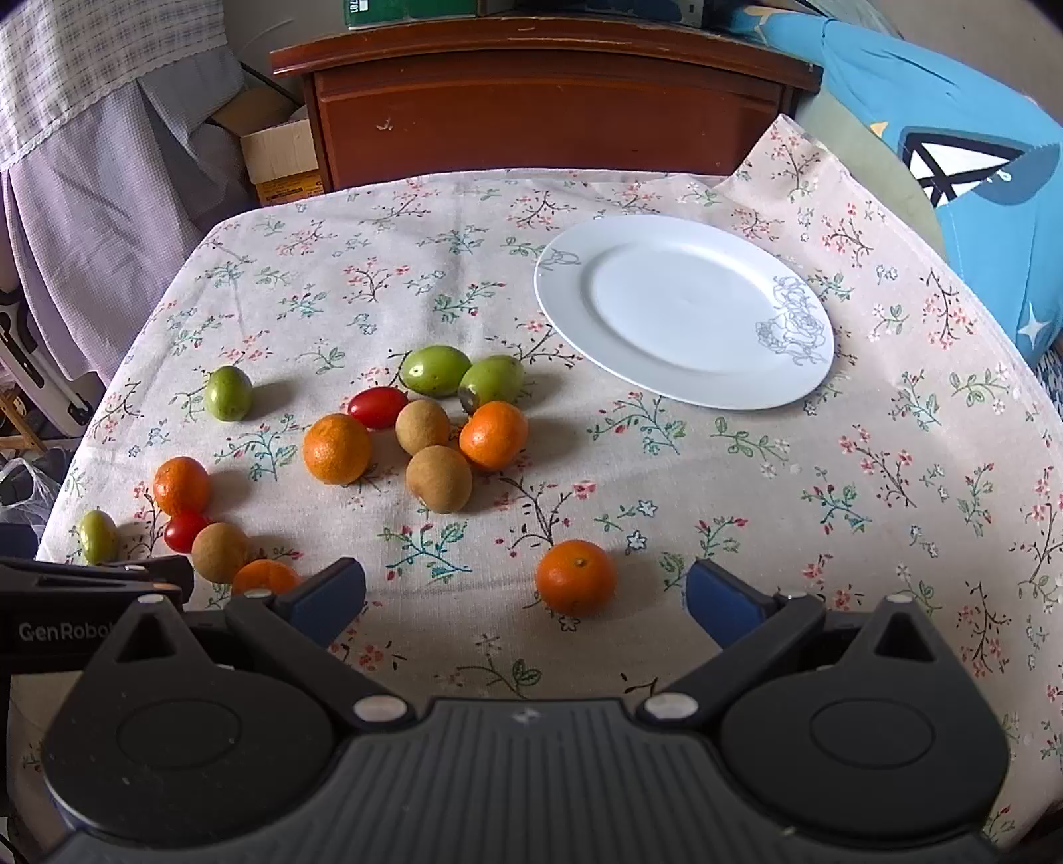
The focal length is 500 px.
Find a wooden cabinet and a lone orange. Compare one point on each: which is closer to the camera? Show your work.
Wooden cabinet: pixel (544, 100), depth ~ 35.5 cm
Lone orange: pixel (575, 577), depth ~ 17.4 cm
Depths: 17.4 < 35.5
Closer to the camera: lone orange
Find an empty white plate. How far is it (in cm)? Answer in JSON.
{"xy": [683, 313], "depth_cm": 30.1}
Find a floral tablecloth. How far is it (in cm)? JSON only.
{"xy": [863, 479], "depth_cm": 22.7}
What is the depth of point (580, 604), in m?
0.175
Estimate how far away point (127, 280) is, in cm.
45.5
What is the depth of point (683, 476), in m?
0.230
